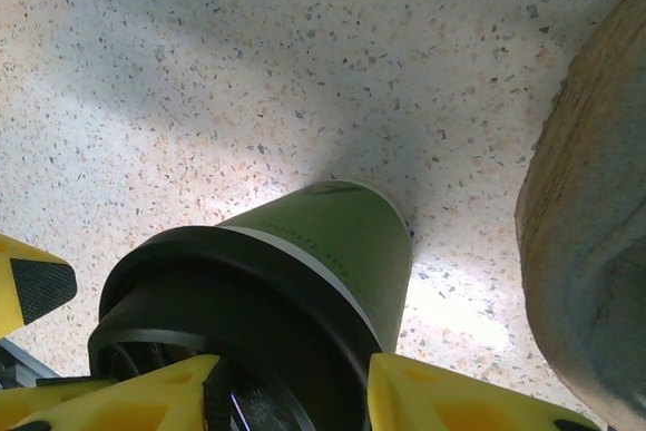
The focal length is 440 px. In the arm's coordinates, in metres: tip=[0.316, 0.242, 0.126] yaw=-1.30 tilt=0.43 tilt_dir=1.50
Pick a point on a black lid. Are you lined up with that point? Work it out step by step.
Black lid: pixel (235, 297)
Spot straight below the gripper: (297, 374)
Error right in the image ≈ -0.013 m
Error up in the image ≈ 0.017 m
Image right, in the arm's axes = (cos(yaw), sin(yaw)) = (cos(-1.30), sin(-1.30)) = (0.267, -0.964)
Image up, in the arm's axes = (-sin(yaw), cos(yaw)) = (0.964, 0.267)
Move = error right · image right + error up · image up = -0.013 · (0.267, -0.964) + 0.017 · (0.964, 0.267) = (0.013, 0.017) m
New position = tip + move = (0.316, 0.242) + (0.013, 0.017) = (0.329, 0.259) m
Distance to move = √(0.013² + 0.017²) = 0.021 m
Lined up (within 0.02 m)? 0.021 ≥ 0.02, so no
